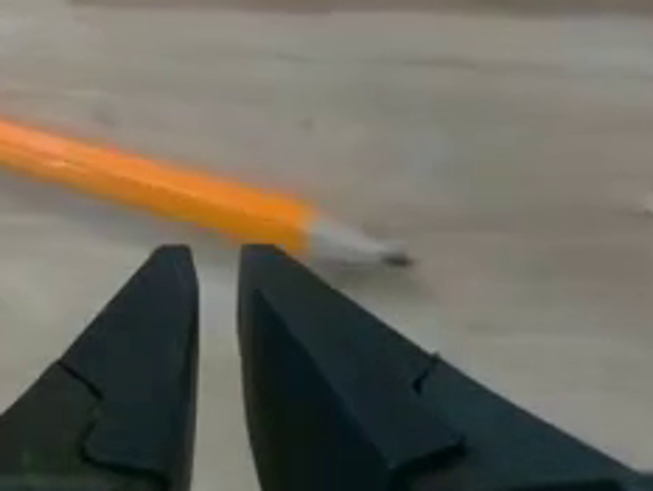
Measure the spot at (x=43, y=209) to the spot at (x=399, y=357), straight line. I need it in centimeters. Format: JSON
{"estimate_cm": 9}

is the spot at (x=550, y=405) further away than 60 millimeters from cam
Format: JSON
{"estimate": true}

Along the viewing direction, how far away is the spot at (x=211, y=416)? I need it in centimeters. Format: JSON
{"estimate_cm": 14}

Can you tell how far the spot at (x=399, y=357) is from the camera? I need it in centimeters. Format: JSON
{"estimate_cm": 8}

